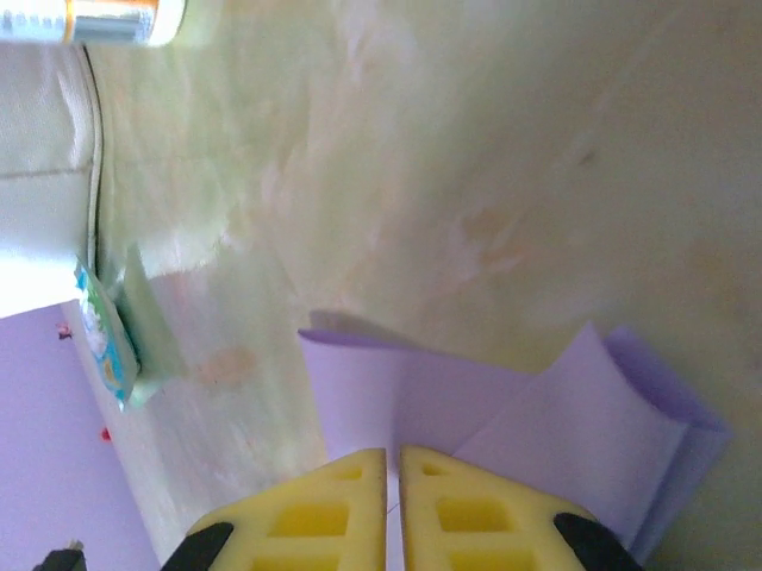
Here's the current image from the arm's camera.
<question>How far should I advance the hand so its fingertips are level with the teal packet at pixel (112, 350), in mm? Roughly is fine. Don't use digits.</question>
<answer>One hundred fifty-four millimetres.</answer>
<question>how much to move the arm left or right and up or down so it lines up with the paper at pixel (604, 431)
Report lengths in mm. Roughly is fine. Don't use digits.</question>
<answer>Right by twenty-seven millimetres, up by thirty millimetres.</answer>
<question>For the teal packet at pixel (112, 350), what's the left/right correction for the gripper, in mm? Roughly is fine. Don't use digits.</question>
<answer>Left by one hundred fifty-seven millimetres.</answer>
